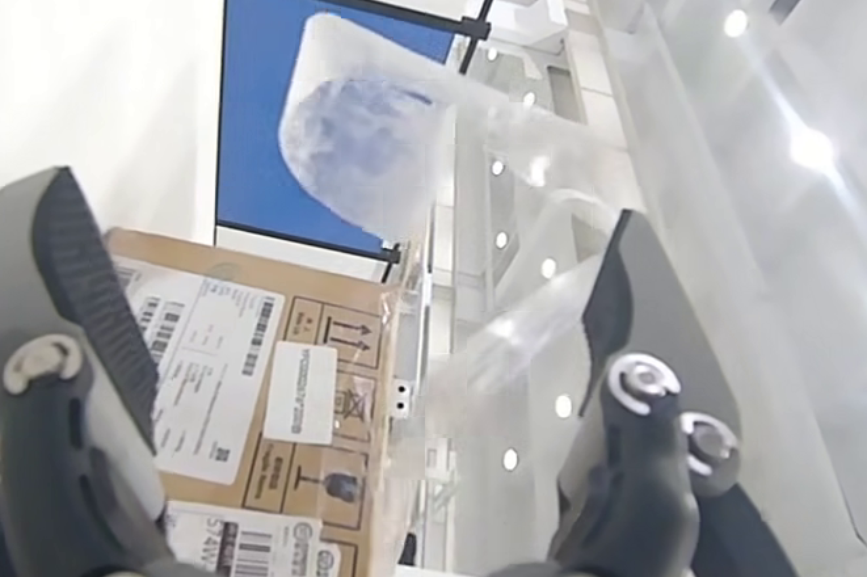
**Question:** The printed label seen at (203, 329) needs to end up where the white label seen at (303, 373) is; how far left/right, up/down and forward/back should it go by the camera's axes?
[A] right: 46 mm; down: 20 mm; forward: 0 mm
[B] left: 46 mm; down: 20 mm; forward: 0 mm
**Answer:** A

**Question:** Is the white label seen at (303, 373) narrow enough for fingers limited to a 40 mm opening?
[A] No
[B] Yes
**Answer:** B

